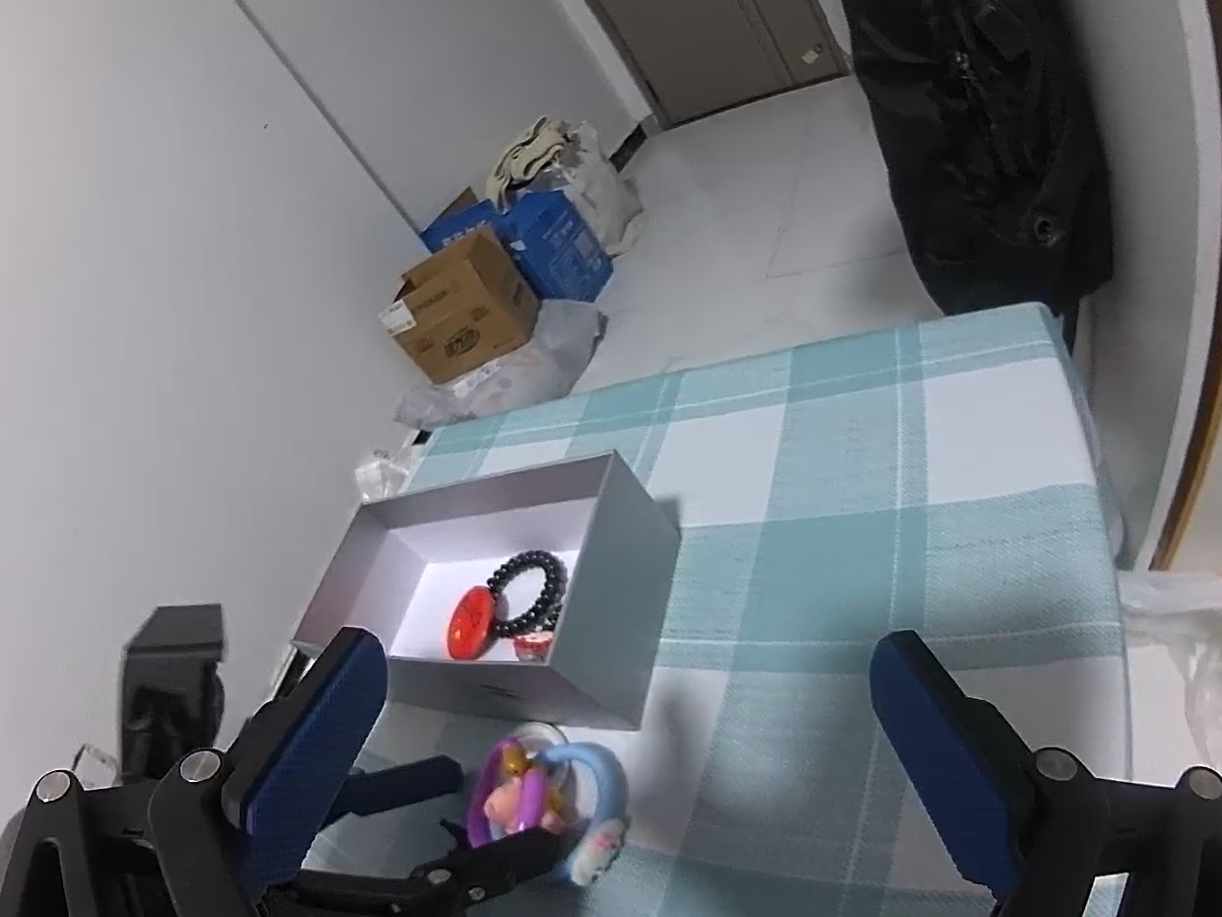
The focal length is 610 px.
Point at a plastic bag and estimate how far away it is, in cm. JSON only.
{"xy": [546, 367], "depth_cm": 121.3}
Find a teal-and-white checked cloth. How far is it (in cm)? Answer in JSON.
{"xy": [858, 486], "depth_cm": 25.2}
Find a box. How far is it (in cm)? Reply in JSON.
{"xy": [409, 558], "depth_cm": 36.0}
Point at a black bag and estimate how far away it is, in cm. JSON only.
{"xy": [968, 68], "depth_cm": 25.9}
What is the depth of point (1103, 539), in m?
0.172
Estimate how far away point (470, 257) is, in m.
1.113
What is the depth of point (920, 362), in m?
0.278
